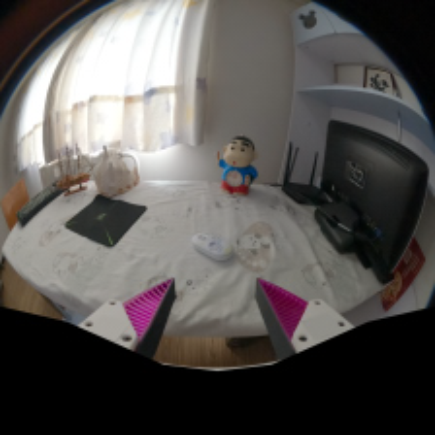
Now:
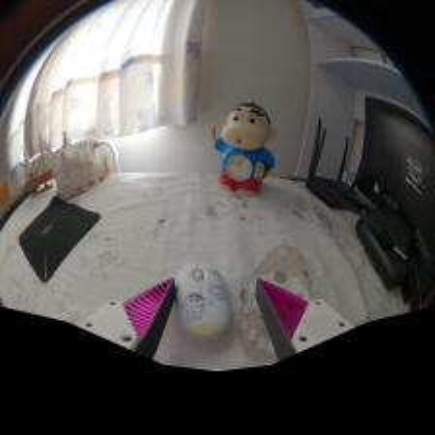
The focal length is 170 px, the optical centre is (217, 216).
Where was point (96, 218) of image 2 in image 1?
[143, 208]
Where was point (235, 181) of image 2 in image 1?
[232, 187]
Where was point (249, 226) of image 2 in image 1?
[240, 212]
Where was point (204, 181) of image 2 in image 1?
[211, 187]
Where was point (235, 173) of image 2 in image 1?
[232, 182]
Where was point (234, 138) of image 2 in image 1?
[231, 161]
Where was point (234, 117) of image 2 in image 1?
[231, 147]
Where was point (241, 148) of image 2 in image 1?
[236, 166]
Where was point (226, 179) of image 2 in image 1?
[226, 186]
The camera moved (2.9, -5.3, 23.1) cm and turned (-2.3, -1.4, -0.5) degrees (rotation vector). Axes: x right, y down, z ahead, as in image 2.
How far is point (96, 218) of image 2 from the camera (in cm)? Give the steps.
In image 1: (143, 208)
Lens distortion: too large to triangulate
Depth by eye ≈ 28.9 cm
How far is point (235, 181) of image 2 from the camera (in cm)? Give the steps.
In image 1: (232, 187)
Lens distortion: small
Without the rotation = (232, 187) rotated by (2.3, 1.4, 0.5) degrees = (237, 180)
Shift in x = 237 − 235 = 2 px, too small to triangulate
Depth by eye ≈ 40.7 cm
